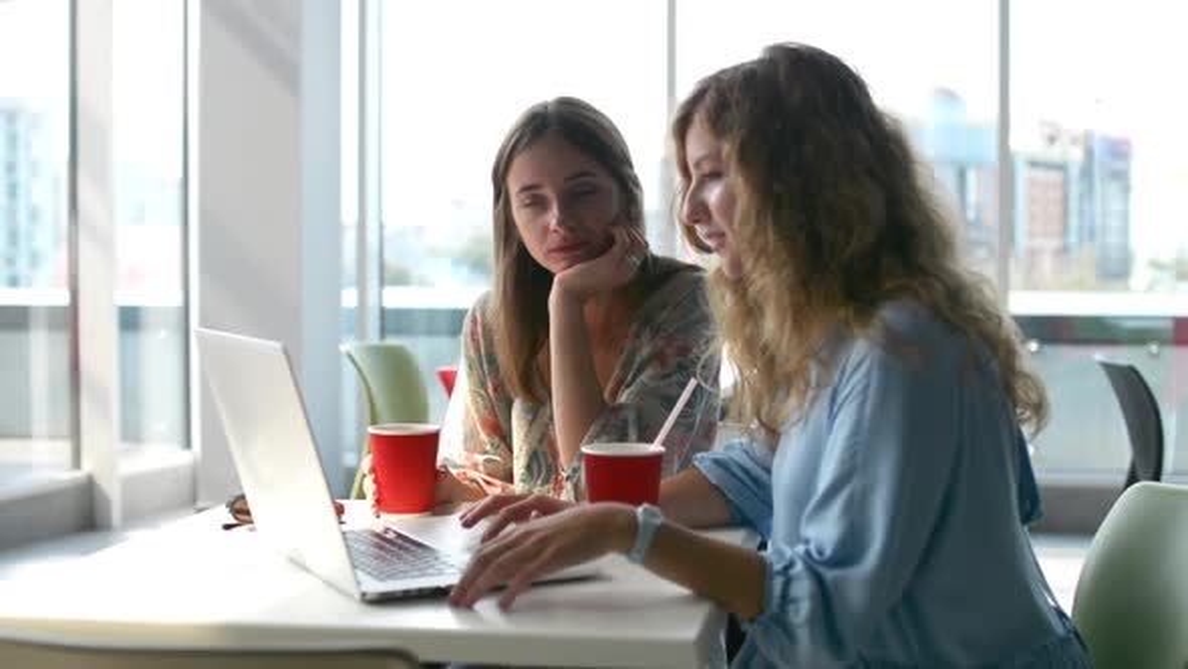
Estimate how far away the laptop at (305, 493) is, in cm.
130.0
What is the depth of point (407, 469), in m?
1.67
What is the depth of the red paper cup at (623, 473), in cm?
151.8
